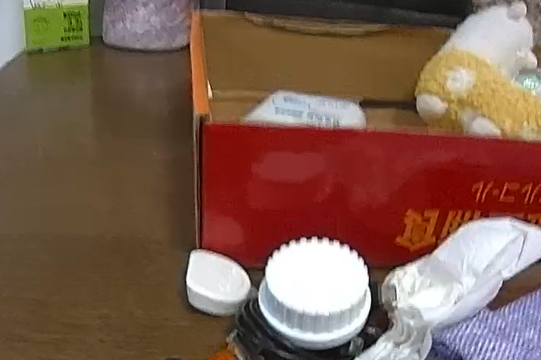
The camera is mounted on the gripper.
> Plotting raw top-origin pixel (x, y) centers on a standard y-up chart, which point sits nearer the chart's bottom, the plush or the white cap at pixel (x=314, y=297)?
the plush
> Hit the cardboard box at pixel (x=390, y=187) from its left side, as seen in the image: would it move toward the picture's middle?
no
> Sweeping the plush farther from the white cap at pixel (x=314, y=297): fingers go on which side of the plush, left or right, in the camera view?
left
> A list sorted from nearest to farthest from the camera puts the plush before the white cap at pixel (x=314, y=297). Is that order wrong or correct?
wrong
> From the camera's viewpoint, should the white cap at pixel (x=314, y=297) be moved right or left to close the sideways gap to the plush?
right
